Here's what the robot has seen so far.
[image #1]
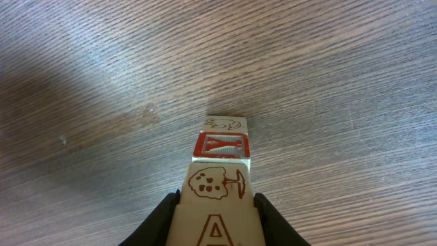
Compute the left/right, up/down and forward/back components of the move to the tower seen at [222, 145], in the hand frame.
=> 0.3 centimetres right, then 0.9 centimetres up, then 3.5 centimetres forward.
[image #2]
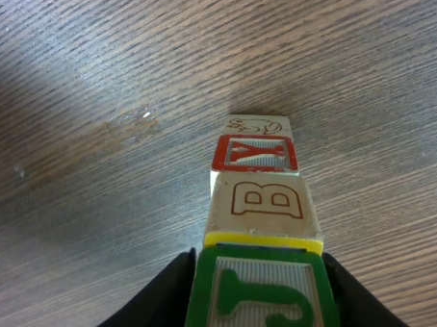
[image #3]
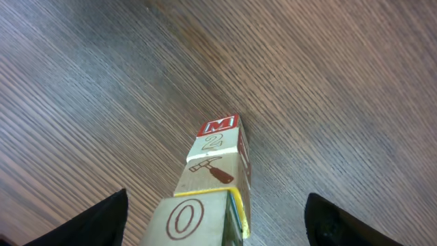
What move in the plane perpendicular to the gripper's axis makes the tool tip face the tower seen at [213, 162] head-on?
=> 0.2 centimetres left, then 0.4 centimetres up.
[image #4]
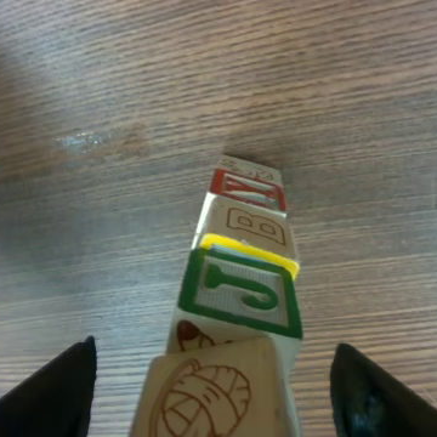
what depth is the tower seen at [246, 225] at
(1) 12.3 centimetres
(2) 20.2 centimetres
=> (1) 12.3 centimetres
